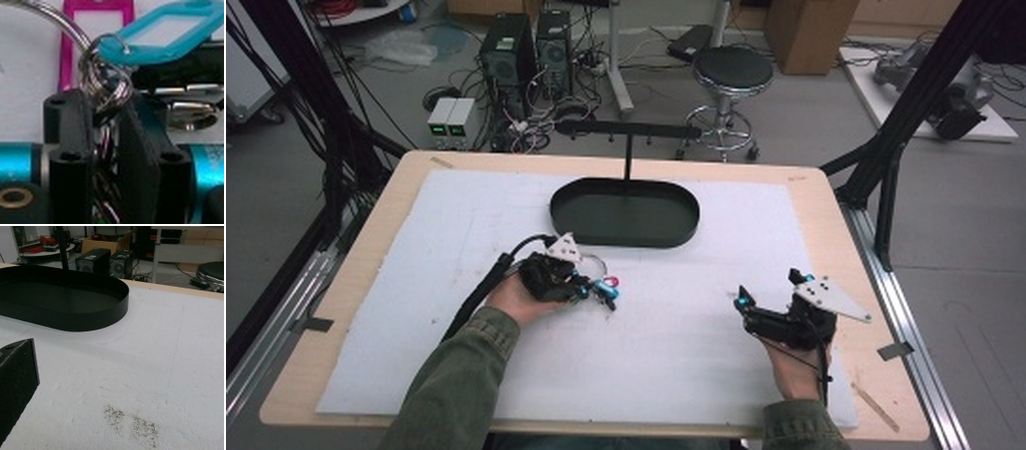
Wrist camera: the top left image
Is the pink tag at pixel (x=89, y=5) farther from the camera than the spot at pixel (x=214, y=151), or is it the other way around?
That's the pink tag at pixel (x=89, y=5).
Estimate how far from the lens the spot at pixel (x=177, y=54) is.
It's about 9.5 cm away.
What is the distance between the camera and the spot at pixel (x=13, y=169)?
Roughly 8.0 cm from the viewpoint.
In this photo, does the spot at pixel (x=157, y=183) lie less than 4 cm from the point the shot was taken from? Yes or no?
no
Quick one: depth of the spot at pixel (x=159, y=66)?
10.1 cm from the camera.
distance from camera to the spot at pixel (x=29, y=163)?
I'd estimate 8.1 cm.
